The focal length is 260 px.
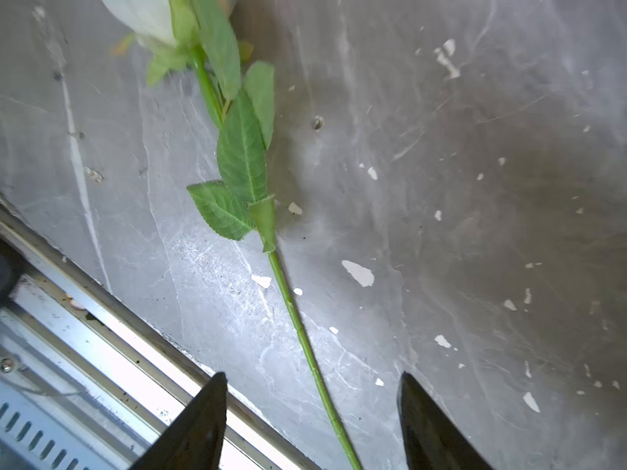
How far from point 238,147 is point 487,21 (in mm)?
188

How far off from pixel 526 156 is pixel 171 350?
288 millimetres

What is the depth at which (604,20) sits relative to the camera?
183 mm

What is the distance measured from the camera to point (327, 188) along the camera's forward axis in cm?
19.0

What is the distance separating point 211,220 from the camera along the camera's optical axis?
0.188 meters

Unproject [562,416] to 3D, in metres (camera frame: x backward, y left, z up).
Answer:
(-0.199, -0.185, -0.126)

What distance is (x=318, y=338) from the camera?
19.6 centimetres

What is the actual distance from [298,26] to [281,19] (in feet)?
0.041

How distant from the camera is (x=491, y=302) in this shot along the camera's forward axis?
0.194 metres

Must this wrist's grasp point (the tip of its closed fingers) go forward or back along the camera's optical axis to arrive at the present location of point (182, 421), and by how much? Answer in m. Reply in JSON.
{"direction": "back", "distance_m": 0.025}

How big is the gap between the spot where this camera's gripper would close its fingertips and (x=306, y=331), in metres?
0.102

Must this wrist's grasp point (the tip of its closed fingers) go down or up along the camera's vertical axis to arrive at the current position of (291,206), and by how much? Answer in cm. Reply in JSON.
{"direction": "up", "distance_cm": 7.0}

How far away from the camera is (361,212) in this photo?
7.51 inches

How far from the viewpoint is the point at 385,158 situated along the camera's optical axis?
0.189 metres

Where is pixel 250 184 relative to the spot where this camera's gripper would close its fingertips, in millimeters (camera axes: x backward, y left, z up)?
(-63, 37, 80)

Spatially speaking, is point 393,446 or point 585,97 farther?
point 585,97

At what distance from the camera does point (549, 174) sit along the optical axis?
18.9cm

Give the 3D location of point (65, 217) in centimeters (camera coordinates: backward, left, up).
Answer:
(-19.1, 18.3, 1.2)

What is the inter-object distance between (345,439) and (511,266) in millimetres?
171

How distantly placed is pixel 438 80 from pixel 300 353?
8.13 inches

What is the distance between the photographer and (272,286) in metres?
0.193

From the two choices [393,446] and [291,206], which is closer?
[393,446]

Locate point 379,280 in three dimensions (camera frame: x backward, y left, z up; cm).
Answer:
(-19.3, -4.8, -3.1)

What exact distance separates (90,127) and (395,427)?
0.248 metres

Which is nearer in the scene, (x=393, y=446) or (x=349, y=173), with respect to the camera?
(x=393, y=446)
